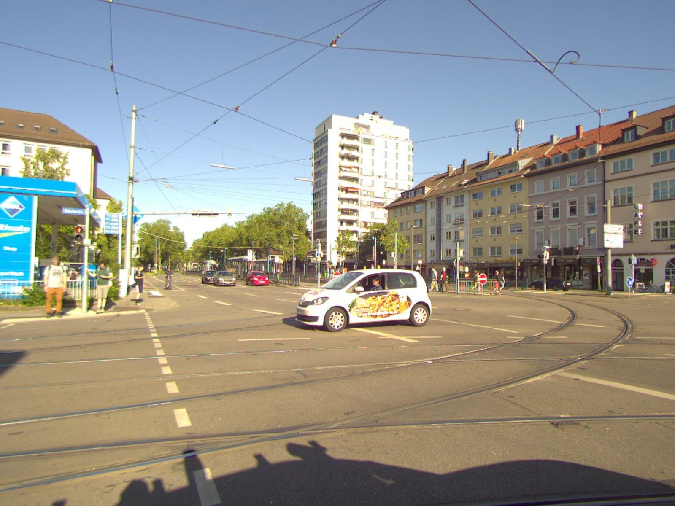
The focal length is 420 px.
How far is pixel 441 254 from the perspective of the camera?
2780 inches

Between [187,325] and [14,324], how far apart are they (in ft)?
14.8

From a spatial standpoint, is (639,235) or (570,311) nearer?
(570,311)

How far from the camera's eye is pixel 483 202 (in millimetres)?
62675

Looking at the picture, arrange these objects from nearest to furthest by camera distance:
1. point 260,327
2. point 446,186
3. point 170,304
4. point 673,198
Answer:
point 260,327
point 170,304
point 673,198
point 446,186

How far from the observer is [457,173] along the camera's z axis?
72094 mm

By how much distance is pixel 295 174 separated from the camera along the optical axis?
1300 inches

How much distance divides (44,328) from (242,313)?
506cm

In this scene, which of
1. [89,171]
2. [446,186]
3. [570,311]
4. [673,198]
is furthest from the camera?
[446,186]

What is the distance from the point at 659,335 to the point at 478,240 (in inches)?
2184

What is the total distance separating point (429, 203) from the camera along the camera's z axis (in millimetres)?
73997

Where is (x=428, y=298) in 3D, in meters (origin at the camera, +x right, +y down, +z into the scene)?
(2.49, 1.20, 11.42)

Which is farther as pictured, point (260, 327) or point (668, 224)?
point (668, 224)

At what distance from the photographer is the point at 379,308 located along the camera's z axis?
10.4 metres

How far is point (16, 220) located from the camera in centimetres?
1476

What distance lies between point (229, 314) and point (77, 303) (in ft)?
23.1

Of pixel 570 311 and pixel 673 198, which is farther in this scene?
pixel 673 198

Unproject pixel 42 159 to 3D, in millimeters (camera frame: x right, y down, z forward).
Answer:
(-35102, -10672, 48724)

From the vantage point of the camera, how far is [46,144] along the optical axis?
175 feet

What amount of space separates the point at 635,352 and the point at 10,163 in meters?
65.2

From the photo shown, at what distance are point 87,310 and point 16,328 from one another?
4.42m

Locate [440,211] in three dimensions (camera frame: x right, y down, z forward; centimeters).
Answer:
(1744, -668, 7108)

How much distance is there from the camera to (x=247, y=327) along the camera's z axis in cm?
995
